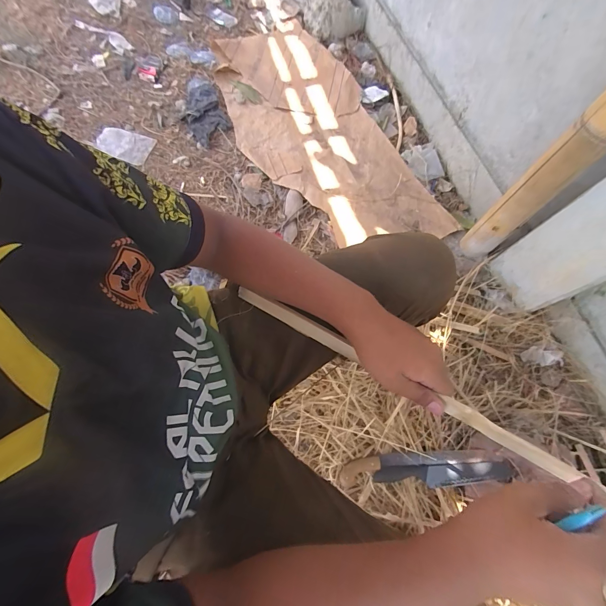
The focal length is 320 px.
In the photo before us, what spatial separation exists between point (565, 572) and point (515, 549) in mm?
31

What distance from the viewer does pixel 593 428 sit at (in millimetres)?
795

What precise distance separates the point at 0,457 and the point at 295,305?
0.932 feet

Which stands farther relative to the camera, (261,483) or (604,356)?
(604,356)

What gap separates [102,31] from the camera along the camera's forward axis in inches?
43.53

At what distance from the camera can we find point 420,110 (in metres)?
1.15

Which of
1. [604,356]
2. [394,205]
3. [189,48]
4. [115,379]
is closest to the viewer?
[115,379]

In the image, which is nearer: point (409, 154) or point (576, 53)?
point (576, 53)

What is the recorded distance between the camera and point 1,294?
6.64 inches

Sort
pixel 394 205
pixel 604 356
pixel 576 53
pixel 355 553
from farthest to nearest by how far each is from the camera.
pixel 394 205 > pixel 604 356 > pixel 576 53 > pixel 355 553

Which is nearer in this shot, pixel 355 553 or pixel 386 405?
pixel 355 553

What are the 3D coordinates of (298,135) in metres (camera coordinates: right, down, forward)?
(-0.015, -0.590, 1.110)

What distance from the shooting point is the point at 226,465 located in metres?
0.39

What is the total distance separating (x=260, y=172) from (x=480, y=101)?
691mm

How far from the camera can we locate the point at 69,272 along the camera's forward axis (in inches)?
8.19

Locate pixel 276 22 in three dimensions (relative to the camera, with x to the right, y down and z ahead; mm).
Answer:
(-111, -1168, 1315)

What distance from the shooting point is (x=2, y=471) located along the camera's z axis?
152 mm

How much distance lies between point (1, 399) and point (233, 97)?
1.25 meters

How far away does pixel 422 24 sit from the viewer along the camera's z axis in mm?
1040

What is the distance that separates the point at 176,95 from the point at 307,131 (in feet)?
1.53

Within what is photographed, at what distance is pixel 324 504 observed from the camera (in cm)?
36.2

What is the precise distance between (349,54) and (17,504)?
62.73 inches

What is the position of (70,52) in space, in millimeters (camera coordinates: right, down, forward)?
(-780, -838, 1056)
